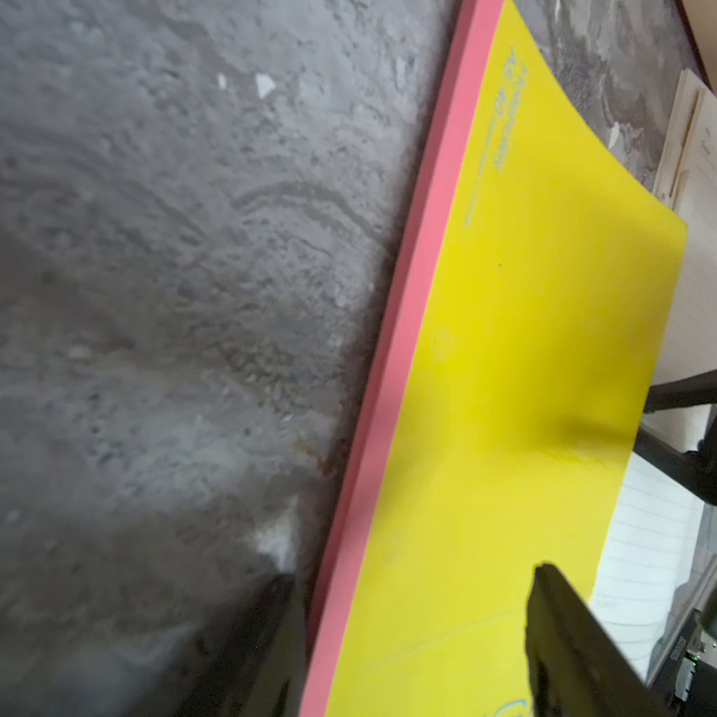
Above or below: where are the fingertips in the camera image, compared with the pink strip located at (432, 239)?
below
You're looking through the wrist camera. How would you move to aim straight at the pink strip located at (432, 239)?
right: 0.004 m, up: 0.055 m
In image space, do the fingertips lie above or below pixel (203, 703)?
above
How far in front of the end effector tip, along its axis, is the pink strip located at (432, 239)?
0.040 m
